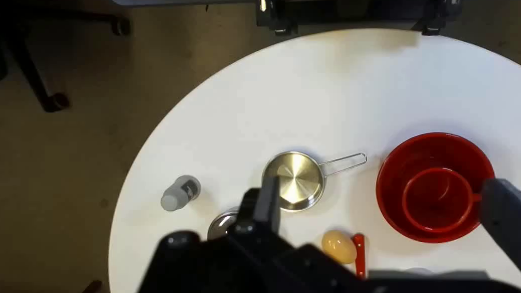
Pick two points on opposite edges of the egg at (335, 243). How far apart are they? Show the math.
Physical size ~ 6.1 cm
Edge pixels: (323, 235), (355, 257)
Size in the image = sqrt((355 - 323)**2 + (257 - 235)**2) = 39 px
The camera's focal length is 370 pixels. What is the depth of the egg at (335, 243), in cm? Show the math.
Distance = focal length * physical size / size in the image = 370 * 6.1 / 39 = 57.9 cm
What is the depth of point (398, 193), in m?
0.549
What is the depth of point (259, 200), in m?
0.134
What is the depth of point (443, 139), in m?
0.517
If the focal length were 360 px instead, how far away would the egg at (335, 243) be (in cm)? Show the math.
Distance = focal length * physical size / size in the image = 360 * 6.1 / 39 = 56.3 cm
